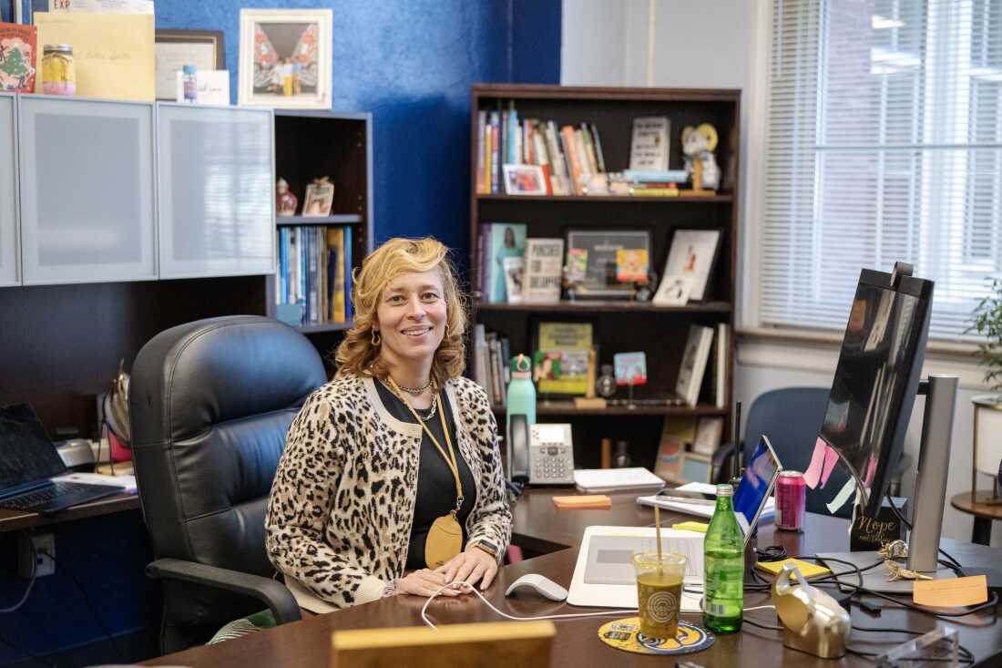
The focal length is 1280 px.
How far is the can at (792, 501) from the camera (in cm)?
285.2
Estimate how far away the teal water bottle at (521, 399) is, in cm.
347.5
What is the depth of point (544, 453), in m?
3.232
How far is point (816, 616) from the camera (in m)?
2.070
